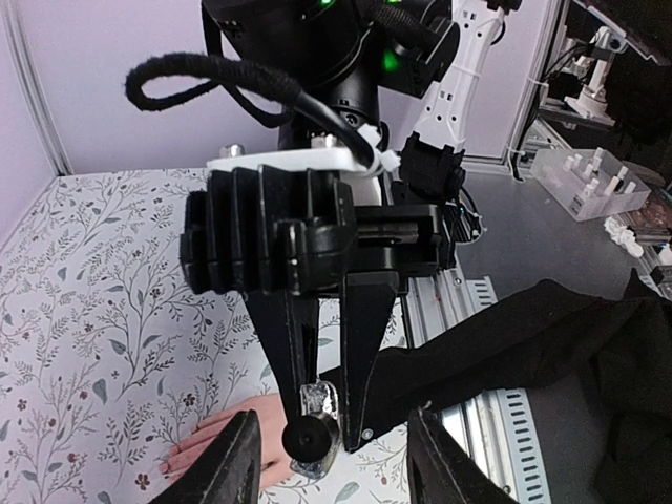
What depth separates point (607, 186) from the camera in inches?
22.58

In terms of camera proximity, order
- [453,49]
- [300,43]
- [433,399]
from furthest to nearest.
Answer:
1. [433,399]
2. [453,49]
3. [300,43]

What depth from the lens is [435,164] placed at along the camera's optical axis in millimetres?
431

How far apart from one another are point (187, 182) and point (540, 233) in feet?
2.077

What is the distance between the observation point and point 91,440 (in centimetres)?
28.6

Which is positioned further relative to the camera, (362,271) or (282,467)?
(282,467)

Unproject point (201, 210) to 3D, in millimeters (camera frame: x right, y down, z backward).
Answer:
(-27, -8, -71)

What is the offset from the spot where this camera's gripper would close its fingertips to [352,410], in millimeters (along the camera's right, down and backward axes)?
(8, 15, -42)

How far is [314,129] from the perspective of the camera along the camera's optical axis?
0.539 ft

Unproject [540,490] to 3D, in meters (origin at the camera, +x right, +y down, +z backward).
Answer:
(0.214, 0.252, -0.267)

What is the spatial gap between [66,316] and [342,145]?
0.495 metres

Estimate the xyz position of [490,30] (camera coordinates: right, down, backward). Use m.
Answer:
(0.182, -0.249, -0.333)

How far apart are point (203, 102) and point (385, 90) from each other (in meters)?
0.337

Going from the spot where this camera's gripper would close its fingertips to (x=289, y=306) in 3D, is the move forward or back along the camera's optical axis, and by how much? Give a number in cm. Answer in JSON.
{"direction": "forward", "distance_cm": 4.2}

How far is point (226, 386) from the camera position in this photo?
0.352 m

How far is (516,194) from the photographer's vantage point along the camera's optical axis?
623 mm

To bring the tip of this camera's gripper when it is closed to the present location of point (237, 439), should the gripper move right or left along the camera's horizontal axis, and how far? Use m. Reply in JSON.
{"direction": "left", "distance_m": 0.023}

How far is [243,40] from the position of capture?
122mm

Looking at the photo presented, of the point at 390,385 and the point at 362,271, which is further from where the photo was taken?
the point at 390,385

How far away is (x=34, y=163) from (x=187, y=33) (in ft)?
1.460

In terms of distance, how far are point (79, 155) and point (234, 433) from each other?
83.9 cm

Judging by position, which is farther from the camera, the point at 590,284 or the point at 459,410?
the point at 590,284

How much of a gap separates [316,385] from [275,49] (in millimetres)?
136

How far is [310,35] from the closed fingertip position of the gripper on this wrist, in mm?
138

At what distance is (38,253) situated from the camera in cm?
46.8

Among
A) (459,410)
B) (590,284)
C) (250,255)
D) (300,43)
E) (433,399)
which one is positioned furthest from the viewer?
(590,284)

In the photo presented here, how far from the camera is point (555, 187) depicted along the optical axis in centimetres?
62.1
